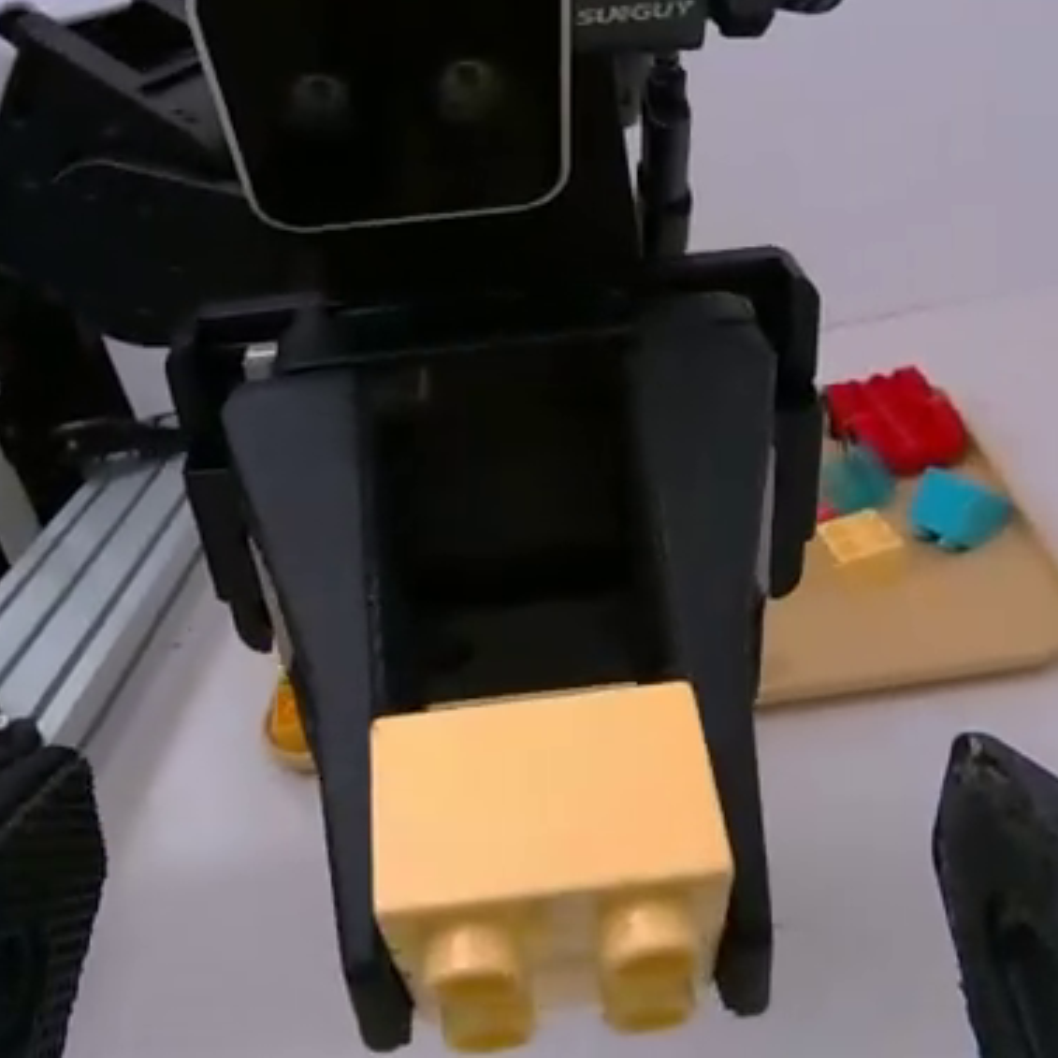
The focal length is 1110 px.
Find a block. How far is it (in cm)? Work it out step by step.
Pixel: (551, 837)
Edge pixels: (374, 890), (728, 847)
Span in the image = √((728 - 374)² + (890 - 847)²) = 357 px
Real span ≈ 3.1 cm
Distance = focal length × real span / span in the image = 1110 × 3.1 / 357 = 9.6 cm
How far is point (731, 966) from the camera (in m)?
0.10
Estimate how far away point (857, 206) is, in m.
0.78
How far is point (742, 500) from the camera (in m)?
0.13
